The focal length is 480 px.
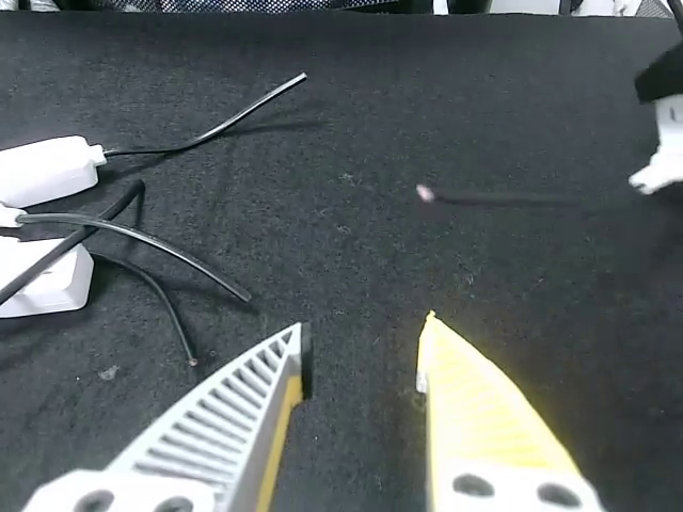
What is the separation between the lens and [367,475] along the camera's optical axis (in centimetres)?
17.9

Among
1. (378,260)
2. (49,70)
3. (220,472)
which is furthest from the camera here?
(49,70)

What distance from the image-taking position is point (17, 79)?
13.13 inches

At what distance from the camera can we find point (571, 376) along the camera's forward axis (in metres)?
0.202

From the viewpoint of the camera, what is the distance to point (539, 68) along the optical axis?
13.25 inches

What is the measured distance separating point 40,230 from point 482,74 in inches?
11.41

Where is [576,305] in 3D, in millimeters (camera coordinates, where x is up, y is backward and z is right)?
(-25, -222, 112)

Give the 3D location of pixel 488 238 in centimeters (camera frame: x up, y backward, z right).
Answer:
(0.6, -24.6, 8.0)

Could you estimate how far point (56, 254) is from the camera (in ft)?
0.706

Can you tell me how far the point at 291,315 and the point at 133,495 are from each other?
0.489ft

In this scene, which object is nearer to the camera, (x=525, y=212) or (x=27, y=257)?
(x=27, y=257)

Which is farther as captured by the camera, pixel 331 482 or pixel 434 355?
pixel 331 482

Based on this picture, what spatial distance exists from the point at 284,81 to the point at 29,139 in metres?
0.163

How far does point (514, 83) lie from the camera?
326mm

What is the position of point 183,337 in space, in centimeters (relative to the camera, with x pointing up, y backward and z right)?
(-3.8, -21.0, -6.4)

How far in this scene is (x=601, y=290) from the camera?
0.744 feet

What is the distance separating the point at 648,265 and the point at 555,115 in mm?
116

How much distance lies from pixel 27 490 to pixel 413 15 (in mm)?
384

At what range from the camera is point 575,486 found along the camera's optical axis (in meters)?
0.074

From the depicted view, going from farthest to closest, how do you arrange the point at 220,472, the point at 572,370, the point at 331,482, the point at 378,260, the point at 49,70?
the point at 49,70, the point at 378,260, the point at 572,370, the point at 331,482, the point at 220,472

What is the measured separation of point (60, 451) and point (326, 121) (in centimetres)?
22.2

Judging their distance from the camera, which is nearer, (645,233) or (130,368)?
(130,368)

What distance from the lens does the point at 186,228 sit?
0.827 ft
